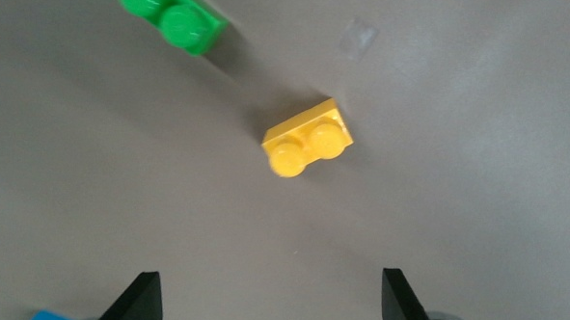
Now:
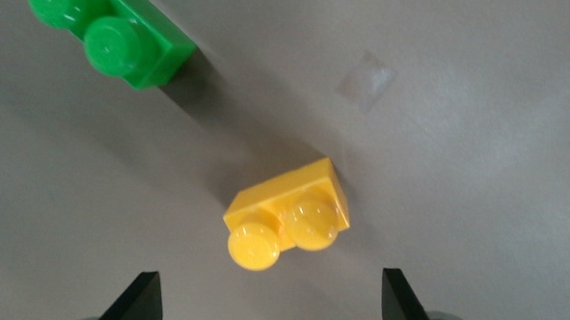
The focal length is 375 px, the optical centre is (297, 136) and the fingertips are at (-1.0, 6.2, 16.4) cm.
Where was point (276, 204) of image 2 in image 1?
[300, 132]
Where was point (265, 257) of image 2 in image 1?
[296, 167]
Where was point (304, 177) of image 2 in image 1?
[317, 112]
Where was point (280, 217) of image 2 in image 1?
[303, 140]
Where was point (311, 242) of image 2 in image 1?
[327, 153]
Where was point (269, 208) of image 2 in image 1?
[295, 135]
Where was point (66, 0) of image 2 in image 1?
out of view
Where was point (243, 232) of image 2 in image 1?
[279, 151]
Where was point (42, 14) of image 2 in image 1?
[132, 8]
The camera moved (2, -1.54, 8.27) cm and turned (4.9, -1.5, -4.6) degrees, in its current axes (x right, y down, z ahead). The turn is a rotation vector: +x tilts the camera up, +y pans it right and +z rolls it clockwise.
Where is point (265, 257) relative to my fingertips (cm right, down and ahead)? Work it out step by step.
Same point in image 1: (296, 167)
Lens distortion: small
Without the rotation = (296, 167) rotated by (-4.9, 1.5, 4.6) degrees = (302, 200)
Disparity in y = 200 - 257 = -57 px
Pixels from centre = 200 - 136 = 64 px
Depth = (focal length * move down - pixels from centre * move ahead) / disparity = (375 * (-1.54) - 64 * 8.27) / (-57) = (-577.5 - 529.28) / (-57) = -1106.78 / (-57) = 19.4 cm
Right of the camera = (x - centre x) * depth / focal length = (265 - 297) * 19.4 / 375 = -1.7 cm
Down from the camera = (y - centre y) * depth / focal length = (257 - 136) * 19.4 / 375 = 6.3 cm
From the fingertips = (right, down, depth) - fingertips = (-1.7, 6.3, 19.4) - (-1.0, 6.2, 16.4) = (-0.7, 0.1, 3.0) cm
Between the fingers? no
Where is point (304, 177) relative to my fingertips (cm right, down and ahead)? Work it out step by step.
Same point in image 1: (317, 112)
Lens distortion: small
Without the rotation = (317, 112) rotated by (-4.9, 1.5, 4.6) degrees = (327, 146)
Disparity in y = 146 - 177 = -31 px
Pixels from centre = 146 - 136 = 10 px
Depth = (focal length * move down - pixels from centre * move ahead) / disparity = (375 * (-1.54) - 10 * 8.27) / (-31) = (-577.5 - 82.7) / (-31) = -660.2 / (-31) = 21.3 cm
Right of the camera = (x - centre x) * depth / focal length = (304 - 297) * 21.3 / 375 = 0.4 cm
Down from the camera = (y - centre y) * depth / focal length = (177 - 136) * 21.3 / 375 = 2.3 cm
From the fingertips = (right, down, depth) - fingertips = (0.4, 2.3, 21.3) - (-1.0, 6.2, 16.4) = (1.4, -3.9, 4.9) cm
Between the fingers? no
